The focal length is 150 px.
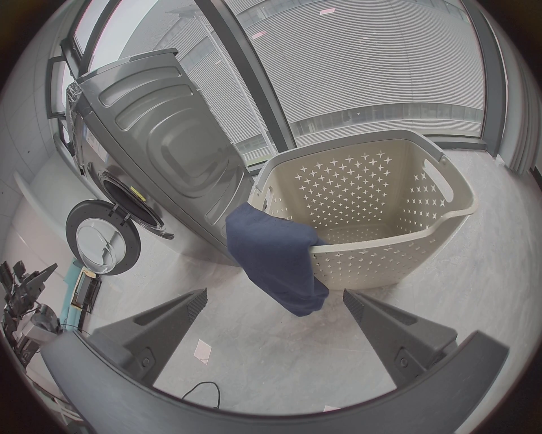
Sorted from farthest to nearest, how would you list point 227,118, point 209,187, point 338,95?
point 227,118
point 338,95
point 209,187

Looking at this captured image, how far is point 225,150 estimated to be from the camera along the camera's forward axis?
0.529 metres

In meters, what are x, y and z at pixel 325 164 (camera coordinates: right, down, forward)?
(0.137, -0.133, 0.350)

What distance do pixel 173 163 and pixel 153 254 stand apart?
45.11 inches

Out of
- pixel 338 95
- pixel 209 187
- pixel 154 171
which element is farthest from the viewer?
pixel 338 95

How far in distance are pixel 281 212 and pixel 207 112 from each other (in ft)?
1.502

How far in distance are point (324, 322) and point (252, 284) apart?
301 mm

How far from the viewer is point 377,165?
0.311 m

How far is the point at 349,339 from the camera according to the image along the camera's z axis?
11.89 inches

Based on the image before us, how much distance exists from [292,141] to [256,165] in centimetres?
37.8

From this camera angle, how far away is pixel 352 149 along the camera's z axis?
0.305 metres

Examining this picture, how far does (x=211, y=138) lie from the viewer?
1.529ft

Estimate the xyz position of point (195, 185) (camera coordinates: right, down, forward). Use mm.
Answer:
(-232, -94, 412)

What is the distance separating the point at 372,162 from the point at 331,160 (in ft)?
0.350

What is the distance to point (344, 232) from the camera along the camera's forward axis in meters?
0.519

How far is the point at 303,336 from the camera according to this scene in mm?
360

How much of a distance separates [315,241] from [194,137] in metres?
0.472

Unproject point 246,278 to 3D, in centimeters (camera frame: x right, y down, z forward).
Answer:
(-10.4, 25.6, 57.7)

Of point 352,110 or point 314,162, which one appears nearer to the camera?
point 314,162

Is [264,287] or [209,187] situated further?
[209,187]

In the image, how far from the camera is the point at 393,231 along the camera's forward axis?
408mm

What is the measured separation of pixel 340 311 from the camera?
0.366 metres

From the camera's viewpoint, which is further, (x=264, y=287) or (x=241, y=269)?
(x=241, y=269)
